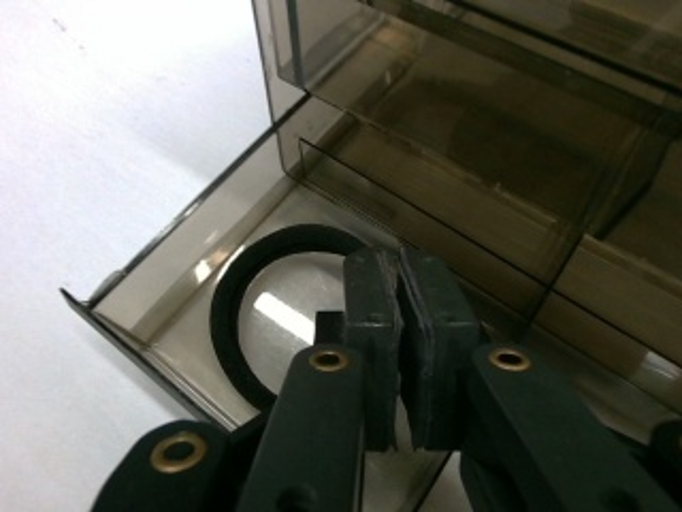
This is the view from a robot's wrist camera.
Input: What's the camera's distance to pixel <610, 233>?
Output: roughly 9 centimetres
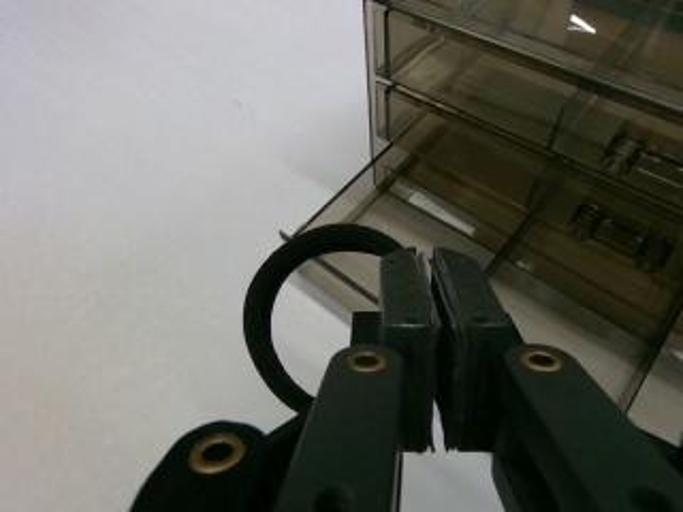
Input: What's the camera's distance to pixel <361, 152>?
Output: roughly 27 centimetres
